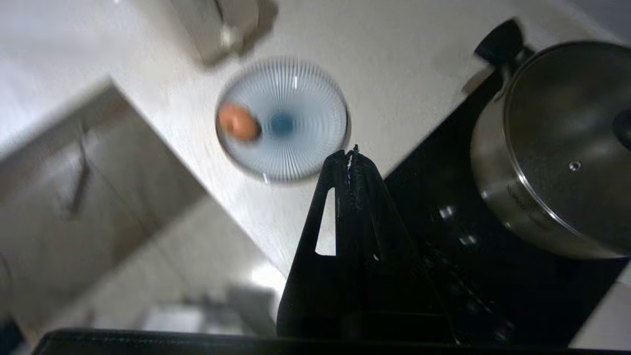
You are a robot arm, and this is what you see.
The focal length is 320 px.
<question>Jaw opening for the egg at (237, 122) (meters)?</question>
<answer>0.040 m</answer>
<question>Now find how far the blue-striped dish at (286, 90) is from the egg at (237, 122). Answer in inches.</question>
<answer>3.8 in</answer>
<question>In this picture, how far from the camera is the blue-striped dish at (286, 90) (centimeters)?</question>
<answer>46.3 cm</answer>
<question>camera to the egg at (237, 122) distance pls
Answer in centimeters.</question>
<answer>40.9 cm</answer>
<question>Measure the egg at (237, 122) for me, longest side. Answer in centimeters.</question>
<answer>6.0 cm</answer>
